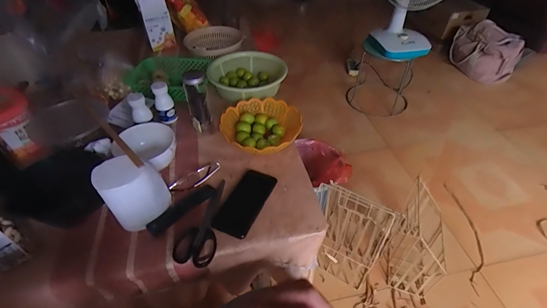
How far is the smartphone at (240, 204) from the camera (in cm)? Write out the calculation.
Edges: (261, 172), (225, 233)
True span parallel to the image plane ≈ 14.8 cm
Apparent span = √((261 - 225)² + (233 - 172)²) = 71 px
Focal length ≈ 290 px
Distance from the camera = focal length · true span / apparent span = 290 · 14.8 / 71 = 60.5 cm
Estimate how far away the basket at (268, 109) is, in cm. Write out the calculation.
Edges: (219, 125), (302, 125)
True span parallel to the image plane ≈ 21.5 cm
Apparent span = 302 - 219 = 83 px
Distance from the camera = focal length · true span / apparent span = 290 · 21.5 / 83 = 75.1 cm
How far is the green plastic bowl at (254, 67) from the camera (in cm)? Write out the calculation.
Edges: (207, 79), (287, 68)
True span parallel to the image plane ≈ 25.3 cm
Apparent span = √((287 - 207)² + (79 - 68)²) = 81 px
Distance from the camera = focal length · true span / apparent span = 290 · 25.3 / 81 = 90.6 cm
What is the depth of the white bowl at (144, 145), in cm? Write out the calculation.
Edges: (111, 146), (176, 146)
True span parallel to the image plane ≈ 15.4 cm
Apparent span = 176 - 111 = 65 px
Distance from the camera = focal length · true span / apparent span = 290 · 15.4 / 65 = 68.7 cm
